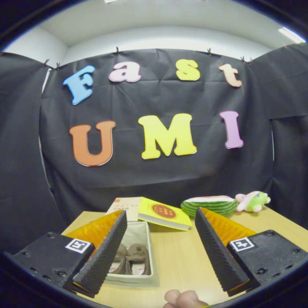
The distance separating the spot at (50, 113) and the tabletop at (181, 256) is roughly 53.4 inches.
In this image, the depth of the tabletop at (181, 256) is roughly 14.4 inches.
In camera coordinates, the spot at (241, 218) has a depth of 22.0 inches.
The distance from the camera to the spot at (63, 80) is 34.2 inches.
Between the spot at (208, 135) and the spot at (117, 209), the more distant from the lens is the spot at (208, 135).
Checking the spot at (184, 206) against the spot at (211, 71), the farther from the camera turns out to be the spot at (211, 71).
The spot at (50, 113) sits 33.1 inches from the camera.
